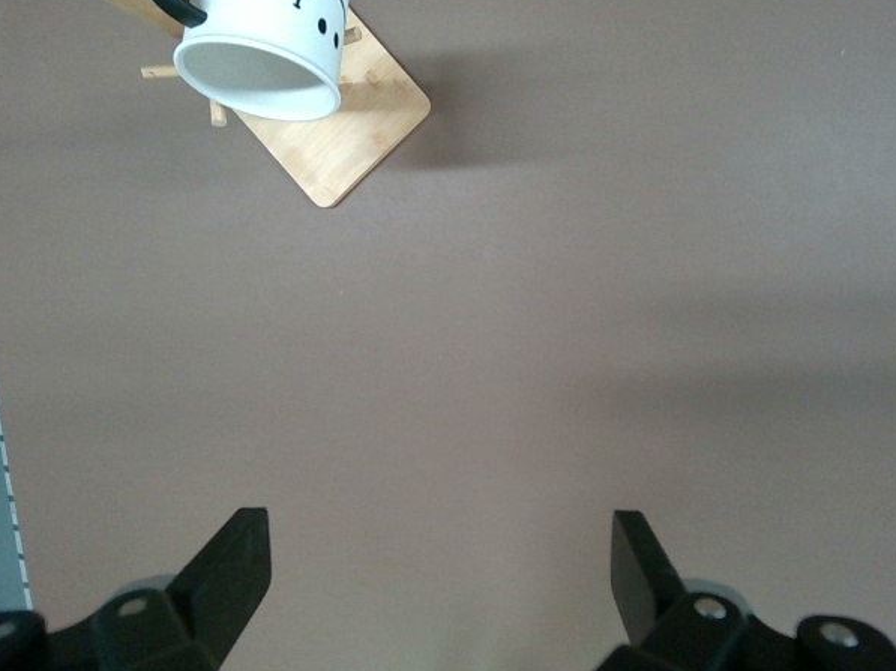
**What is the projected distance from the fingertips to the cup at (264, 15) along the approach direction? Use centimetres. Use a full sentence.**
Along the gripper's pointing direction, the cup at (264, 15) lies ahead of the fingertips by 16.0 cm.

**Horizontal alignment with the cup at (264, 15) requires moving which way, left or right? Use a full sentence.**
With respect to the fingers, the cup at (264, 15) is located on the left.

